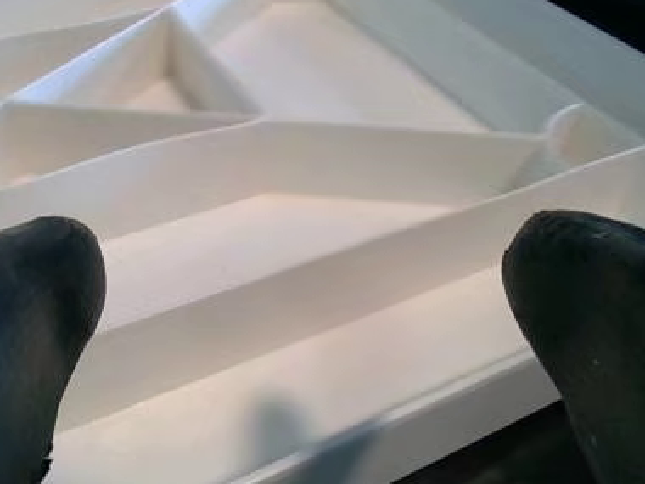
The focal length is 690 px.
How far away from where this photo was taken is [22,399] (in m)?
0.074

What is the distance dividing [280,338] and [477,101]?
0.474 feet

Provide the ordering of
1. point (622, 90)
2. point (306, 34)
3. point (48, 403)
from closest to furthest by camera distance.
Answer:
point (48, 403) → point (622, 90) → point (306, 34)

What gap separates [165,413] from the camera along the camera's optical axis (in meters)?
0.170

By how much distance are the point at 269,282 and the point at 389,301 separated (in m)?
0.044

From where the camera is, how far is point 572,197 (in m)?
0.213

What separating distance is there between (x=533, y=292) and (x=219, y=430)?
95mm

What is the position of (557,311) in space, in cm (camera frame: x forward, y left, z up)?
(9.5, -3.1, -0.9)

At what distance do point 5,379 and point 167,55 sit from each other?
0.229 meters

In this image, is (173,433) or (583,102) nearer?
(173,433)

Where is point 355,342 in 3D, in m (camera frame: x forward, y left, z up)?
(0.190, -0.009, -0.027)

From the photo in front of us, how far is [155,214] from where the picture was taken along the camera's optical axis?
0.213m

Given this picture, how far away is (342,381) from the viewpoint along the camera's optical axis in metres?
0.181

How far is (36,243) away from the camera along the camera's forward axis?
0.085 m

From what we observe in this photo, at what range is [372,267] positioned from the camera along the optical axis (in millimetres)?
184

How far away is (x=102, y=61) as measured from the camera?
25.1 centimetres

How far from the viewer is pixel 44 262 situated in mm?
81

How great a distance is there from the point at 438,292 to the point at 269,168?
0.066m

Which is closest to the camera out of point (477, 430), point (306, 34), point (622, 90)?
point (477, 430)

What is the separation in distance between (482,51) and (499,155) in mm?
61

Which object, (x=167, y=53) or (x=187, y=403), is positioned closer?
(x=187, y=403)

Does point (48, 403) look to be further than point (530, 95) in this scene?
No

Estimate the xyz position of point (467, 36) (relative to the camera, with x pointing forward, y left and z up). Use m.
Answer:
(0.282, -0.058, 0.083)
